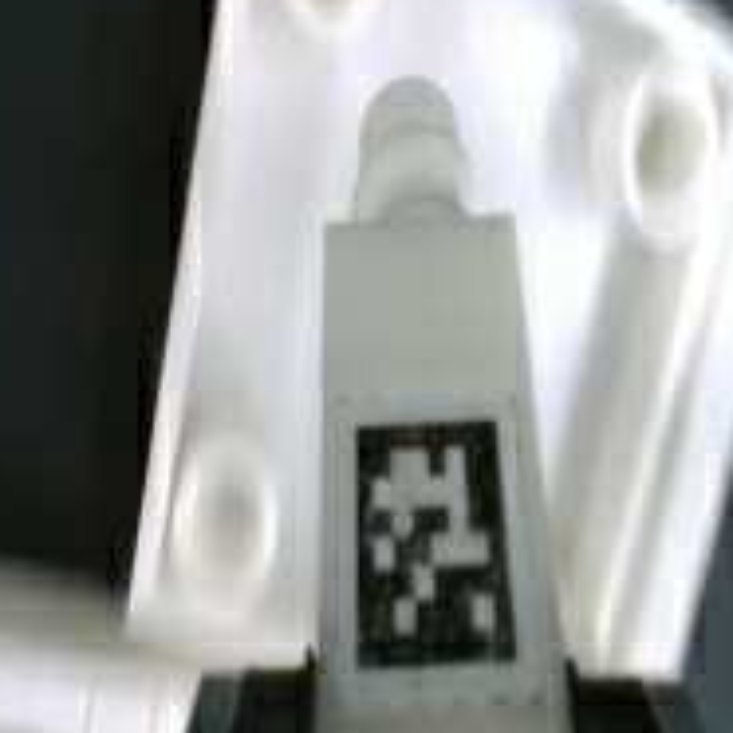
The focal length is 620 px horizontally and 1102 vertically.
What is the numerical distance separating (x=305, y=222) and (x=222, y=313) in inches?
1.25

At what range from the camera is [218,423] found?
8.32 inches

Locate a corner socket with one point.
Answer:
(679, 132)

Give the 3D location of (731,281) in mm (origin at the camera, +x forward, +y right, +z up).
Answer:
(214, 128, 17)

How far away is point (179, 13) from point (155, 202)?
0.033 metres

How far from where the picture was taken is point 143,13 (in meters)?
0.192

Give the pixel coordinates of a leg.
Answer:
(431,423)

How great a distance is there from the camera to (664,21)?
7.97 inches

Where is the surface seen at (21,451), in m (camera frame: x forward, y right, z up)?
(0.208, -0.112, -0.016)

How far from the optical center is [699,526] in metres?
0.221

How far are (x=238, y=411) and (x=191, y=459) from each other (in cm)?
1.8

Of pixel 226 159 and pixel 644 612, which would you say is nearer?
pixel 226 159

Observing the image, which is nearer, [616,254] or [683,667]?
[616,254]

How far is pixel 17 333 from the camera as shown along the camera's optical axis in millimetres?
203

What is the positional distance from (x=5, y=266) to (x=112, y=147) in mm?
39

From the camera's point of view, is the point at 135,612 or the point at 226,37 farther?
the point at 135,612

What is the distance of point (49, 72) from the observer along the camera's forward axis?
192 mm

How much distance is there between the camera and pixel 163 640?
0.718ft

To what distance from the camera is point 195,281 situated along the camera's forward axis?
0.204 m
